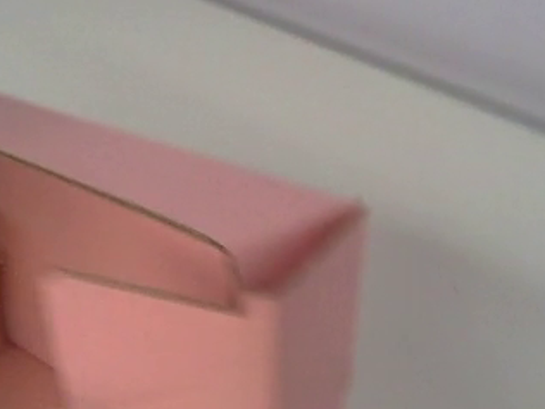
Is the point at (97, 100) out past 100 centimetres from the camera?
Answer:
no
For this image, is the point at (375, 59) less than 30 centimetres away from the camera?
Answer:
no
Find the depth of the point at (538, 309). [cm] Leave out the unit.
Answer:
40.3
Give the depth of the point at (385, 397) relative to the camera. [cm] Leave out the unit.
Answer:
36.5
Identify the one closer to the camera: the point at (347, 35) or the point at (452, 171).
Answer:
point at (452, 171)
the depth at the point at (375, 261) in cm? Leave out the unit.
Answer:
43.2
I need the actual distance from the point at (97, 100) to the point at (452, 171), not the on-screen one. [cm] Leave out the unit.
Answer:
28.9
